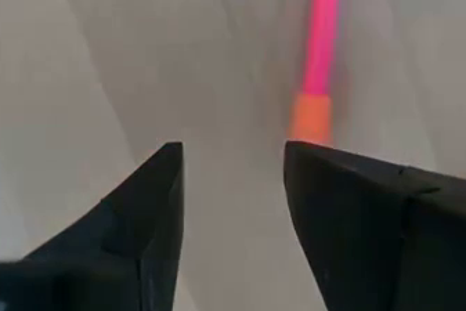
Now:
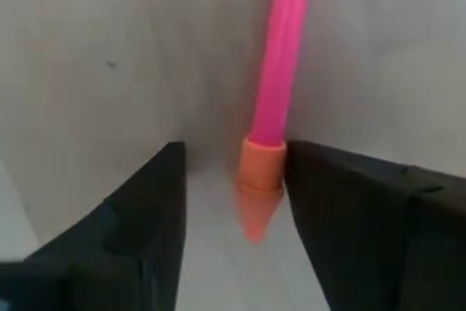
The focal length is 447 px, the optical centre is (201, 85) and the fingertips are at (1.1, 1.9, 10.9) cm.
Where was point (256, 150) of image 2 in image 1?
[306, 104]
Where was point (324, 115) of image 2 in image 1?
[357, 84]
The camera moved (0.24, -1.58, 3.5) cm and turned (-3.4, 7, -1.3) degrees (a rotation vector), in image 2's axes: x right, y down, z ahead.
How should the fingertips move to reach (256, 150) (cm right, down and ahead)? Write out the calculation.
Same point in image 1: (306, 104)
Lens distortion: small
With the camera's turn undone = (306, 104) rotated by (3.4, -7, 1.3) degrees = (249, 79)
Parallax in y = 79 - 150 = -71 px
Pixels from centre = 79 - 85 = -6 px
Depth = (focal length * move down - pixels from centre * move ahead) / parallax = (447 * (-1.58) - (-6) * 3.5) / (-71) = (-706.26 - (-21)) / (-71) = -685.26 / (-71) = 9.7 cm
Right of the camera = (x - centre x) * depth / focal length = (256 - 201) * 9.7 / 447 = 1.2 cm
Down from the camera = (y - centre y) * depth / focal length = (150 - 85) * 9.7 / 447 = 1.4 cm
From the fingertips = (right, down, depth) - fingertips = (1.2, 1.4, 9.7) - (1.1, 1.9, 10.9) = (0.1, -0.5, -1.2) cm
Is that point where the fingertips would close? yes
